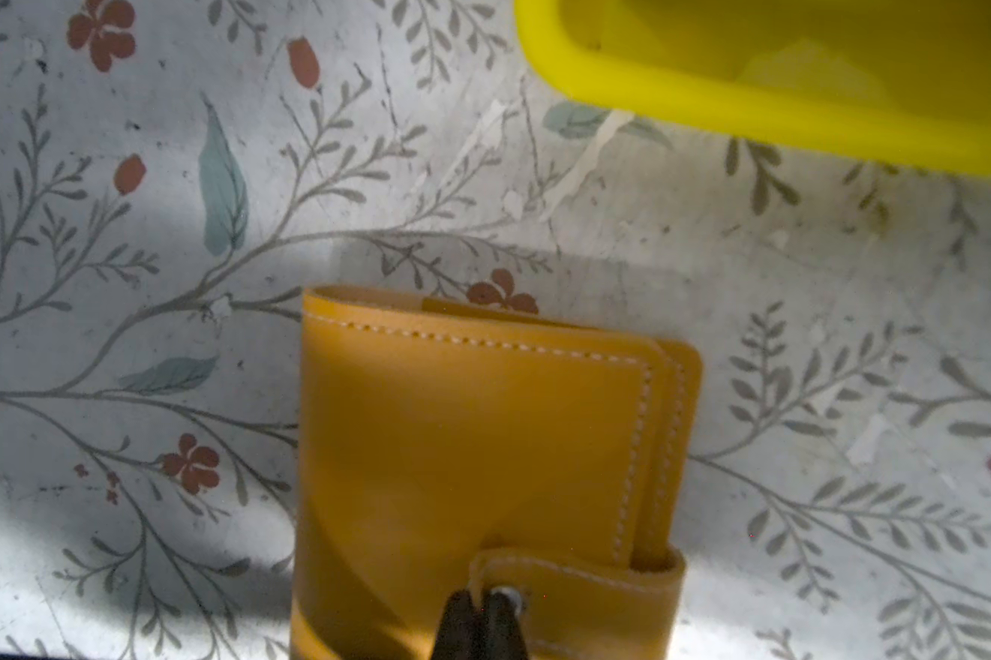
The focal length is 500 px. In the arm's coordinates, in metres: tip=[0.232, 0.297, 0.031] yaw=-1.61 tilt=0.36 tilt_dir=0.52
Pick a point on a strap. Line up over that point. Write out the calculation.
Strap: at (600, 612)
Spot straight below the gripper: (498, 549)
Error right in the image ≈ 0.022 m
Error up in the image ≈ 0.000 m
Image right, in the arm's axes = (cos(yaw), sin(yaw)) = (cos(-1.61), sin(-1.61)) = (-0.039, -0.999)
Image up, in the arm's axes = (-sin(yaw), cos(yaw)) = (0.999, -0.039)
Move = error right × image right + error up × image up = 0.022 × (-0.039, -0.999) + 0.000 × (0.999, -0.039) = (-0.001, -0.022) m
Target = tip + move = (0.232, 0.297) + (-0.001, -0.022) = (0.231, 0.275) m
Distance to move = √((-0.001)² + (-0.022)²) = 0.022 m
Lined up before moving (within 0.02 m)? 0.022 ≥ 0.02, so no
